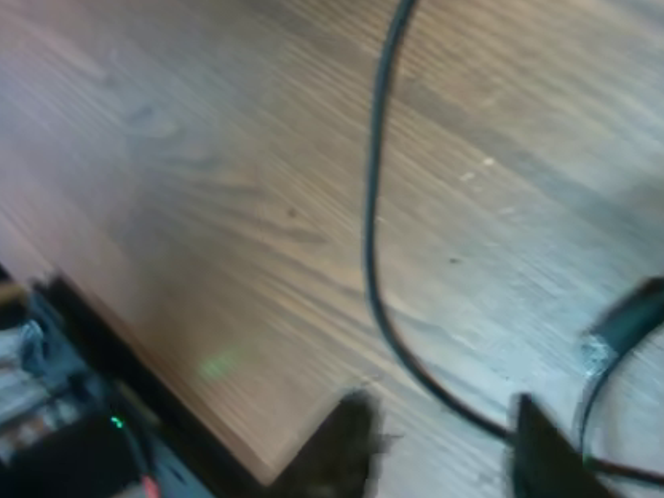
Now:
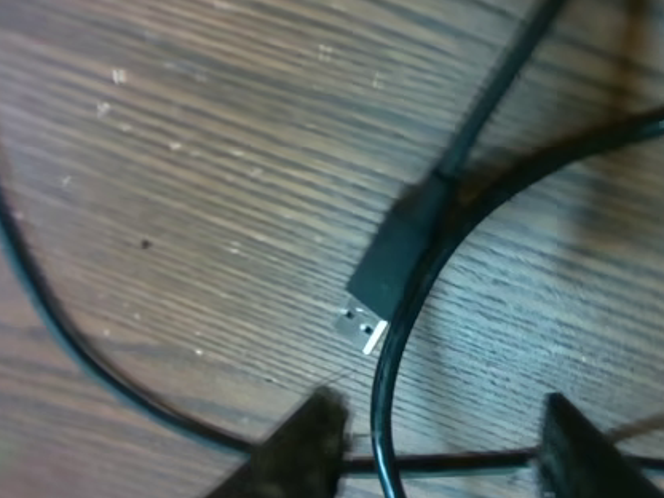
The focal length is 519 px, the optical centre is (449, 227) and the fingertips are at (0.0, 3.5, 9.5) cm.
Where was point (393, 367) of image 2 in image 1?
[595, 390]
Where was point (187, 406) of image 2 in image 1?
[433, 370]
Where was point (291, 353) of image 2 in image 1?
[522, 358]
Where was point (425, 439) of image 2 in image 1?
[596, 446]
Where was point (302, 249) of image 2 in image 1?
[560, 295]
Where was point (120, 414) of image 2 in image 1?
[382, 361]
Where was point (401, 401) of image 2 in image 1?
[589, 414]
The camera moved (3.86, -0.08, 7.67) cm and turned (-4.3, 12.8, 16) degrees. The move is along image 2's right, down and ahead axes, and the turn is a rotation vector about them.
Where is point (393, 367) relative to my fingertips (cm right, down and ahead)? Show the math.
Match in image 1: (595, 390)
Lens distortion: small
Without the rotation = (595, 390) rotated by (4.3, -12.8, -16) degrees = (506, 315)
Shift in x = 506 - 393 = 113 px
Pixels from centre = 506 - 449 = 57 px
Depth = (focal length × move right - pixels from centre × move ahead) / shift = (519 × 3.86 - 57 × 7.67) / 113 = (2003.34 - 437.19) / 113 = 1566.15 / 113 = 13.9 cm
Right of the camera = (x - centre x) × depth / focal length = (393 - 449) × 13.9 / 519 = -1.5 cm
Down from the camera = (y - centre y) × depth / focal length = (367 - 227) × 13.9 / 519 = 3.7 cm
From the fingertips = (right, down, depth) - fingertips = (-1.5, 3.7, 13.9) - (0.0, 3.5, 9.5) = (-1.5, 0.2, 4.4) cm
Between the fingers? no
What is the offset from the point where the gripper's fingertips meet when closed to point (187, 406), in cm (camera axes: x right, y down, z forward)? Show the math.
Match in image 1: (433, 370)
Lens distortion: small
Without the rotation = (433, 370) rotated by (4.3, -12.8, -16) degrees = (353, 347)
Shift in x = 353 - 187 = 166 px
Pixels from centre = 353 - 449 = -96 px
Depth = (focal length × move right - pixels from centre × move ahead) / shift = (519 × 3.86 - (-96) × 7.67) / 166 = (2003.34 - (-736.32)) / 166 = 2739.66 / 166 = 16.5 cm
Right of the camera = (x - centre x) × depth / focal length = (187 - 449) × 16.5 / 519 = -8.3 cm
Down from the camera = (y - centre y) × depth / focal length = (406 - 227) × 16.5 / 519 = 5.7 cm
From the fingertips = (right, down, depth) - fingertips = (-8.3, 5.7, 16.5) - (0.0, 3.5, 9.5) = (-8.3, 2.2, 7.0) cm
Between the fingers? no
